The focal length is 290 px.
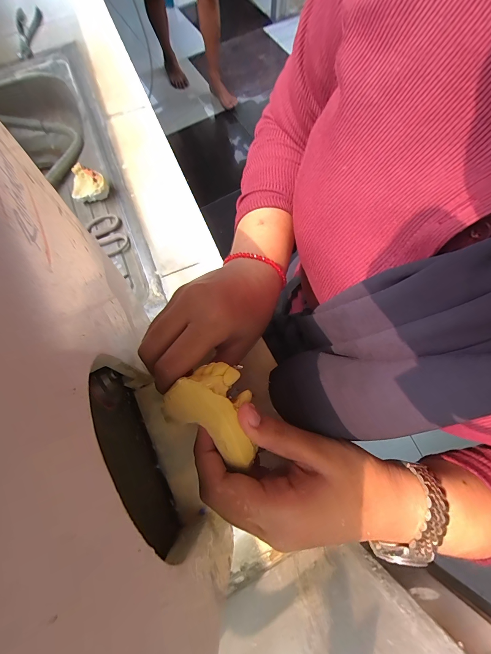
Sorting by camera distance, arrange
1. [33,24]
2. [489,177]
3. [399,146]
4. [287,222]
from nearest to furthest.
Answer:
[489,177] < [399,146] < [287,222] < [33,24]

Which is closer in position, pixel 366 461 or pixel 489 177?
pixel 489 177

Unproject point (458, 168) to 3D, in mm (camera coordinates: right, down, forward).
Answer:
(105, -79, 144)

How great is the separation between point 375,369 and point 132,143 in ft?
2.079

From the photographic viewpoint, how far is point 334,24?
0.625 ft

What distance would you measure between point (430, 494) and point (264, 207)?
0.244 meters

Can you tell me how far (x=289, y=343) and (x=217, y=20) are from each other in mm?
1844

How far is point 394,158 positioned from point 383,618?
27.9 centimetres

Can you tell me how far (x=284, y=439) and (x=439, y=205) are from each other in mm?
148

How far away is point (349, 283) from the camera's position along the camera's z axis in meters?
0.202

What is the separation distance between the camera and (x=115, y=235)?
492 mm

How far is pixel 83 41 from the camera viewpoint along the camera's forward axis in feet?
2.077

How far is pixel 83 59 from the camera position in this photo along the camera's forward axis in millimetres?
625

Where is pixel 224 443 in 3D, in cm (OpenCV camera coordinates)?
(-1.1, 6.5, 16.1)

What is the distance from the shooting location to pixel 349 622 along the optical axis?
19.3cm

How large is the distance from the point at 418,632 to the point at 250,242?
0.269 metres

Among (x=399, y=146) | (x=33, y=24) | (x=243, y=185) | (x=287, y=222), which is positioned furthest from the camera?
(x=33, y=24)

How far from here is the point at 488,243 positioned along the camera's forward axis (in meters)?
0.122

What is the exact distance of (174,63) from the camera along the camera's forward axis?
71.18 inches

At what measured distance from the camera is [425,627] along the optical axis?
0.525 feet

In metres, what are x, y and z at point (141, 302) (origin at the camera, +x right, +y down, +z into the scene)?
(-0.162, -0.039, 0.452)

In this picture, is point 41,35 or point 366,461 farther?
point 41,35
